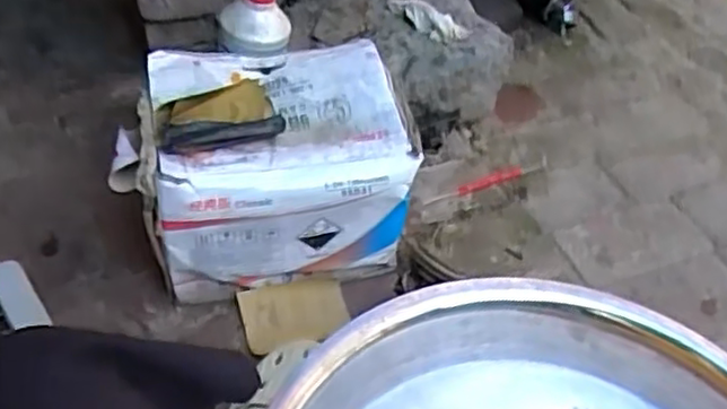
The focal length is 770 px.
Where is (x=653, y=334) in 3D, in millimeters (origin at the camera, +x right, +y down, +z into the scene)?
(329, 148, 873)

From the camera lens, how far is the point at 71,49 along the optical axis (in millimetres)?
1358

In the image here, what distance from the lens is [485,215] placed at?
118.1 centimetres

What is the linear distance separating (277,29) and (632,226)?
610 millimetres

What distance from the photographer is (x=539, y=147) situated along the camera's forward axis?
4.226ft

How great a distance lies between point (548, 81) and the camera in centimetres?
143.4

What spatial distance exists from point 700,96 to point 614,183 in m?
0.353

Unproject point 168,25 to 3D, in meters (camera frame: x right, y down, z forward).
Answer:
(-0.312, -0.287, 1.232)

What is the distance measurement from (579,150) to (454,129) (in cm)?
22.3

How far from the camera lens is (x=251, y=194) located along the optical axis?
895 mm

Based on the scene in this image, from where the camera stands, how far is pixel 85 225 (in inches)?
43.47

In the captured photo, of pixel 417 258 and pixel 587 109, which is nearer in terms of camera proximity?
pixel 417 258

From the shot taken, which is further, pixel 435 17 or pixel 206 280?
pixel 435 17

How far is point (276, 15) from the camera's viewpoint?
1.015m

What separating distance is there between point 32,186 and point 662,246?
0.947 metres

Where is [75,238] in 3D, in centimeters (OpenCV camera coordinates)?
(-41.1, 4.9, 109.6)

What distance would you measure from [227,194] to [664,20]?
1130mm

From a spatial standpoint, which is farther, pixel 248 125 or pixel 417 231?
pixel 417 231

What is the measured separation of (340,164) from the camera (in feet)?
3.025

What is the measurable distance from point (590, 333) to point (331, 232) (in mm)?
335

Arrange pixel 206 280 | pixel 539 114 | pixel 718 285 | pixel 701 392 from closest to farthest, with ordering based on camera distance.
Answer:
pixel 701 392
pixel 206 280
pixel 718 285
pixel 539 114

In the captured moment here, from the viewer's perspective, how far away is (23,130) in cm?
123.5

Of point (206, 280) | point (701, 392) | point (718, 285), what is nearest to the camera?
point (701, 392)
